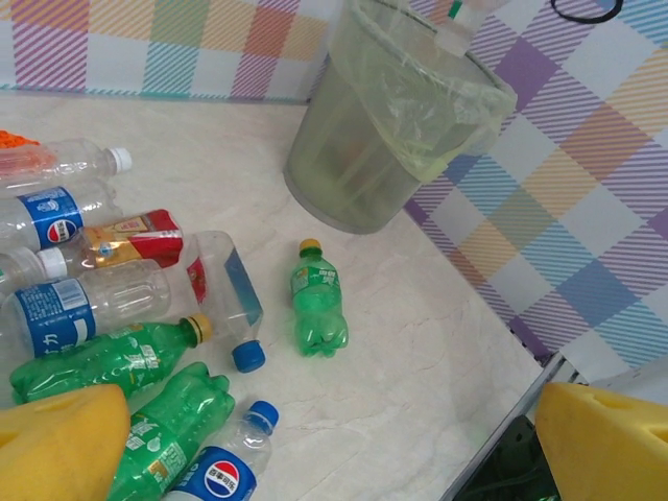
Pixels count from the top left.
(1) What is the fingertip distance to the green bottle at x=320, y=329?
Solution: 38.0 cm
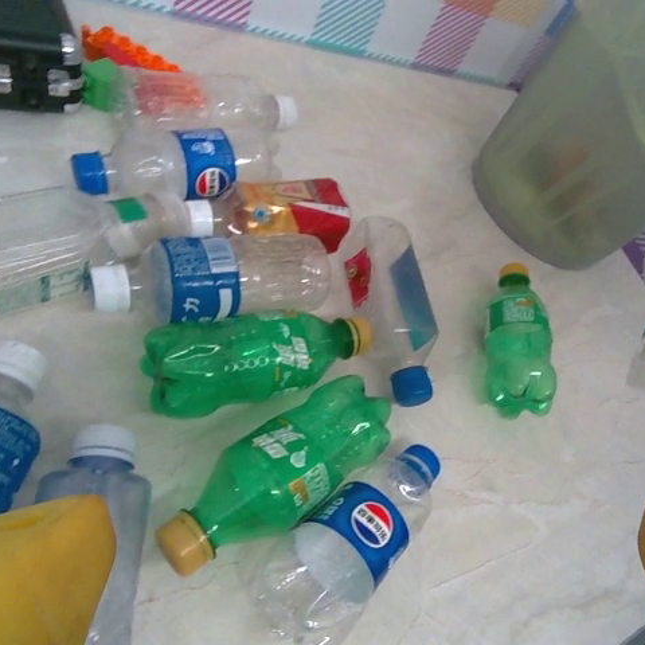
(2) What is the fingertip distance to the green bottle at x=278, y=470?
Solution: 21.6 cm
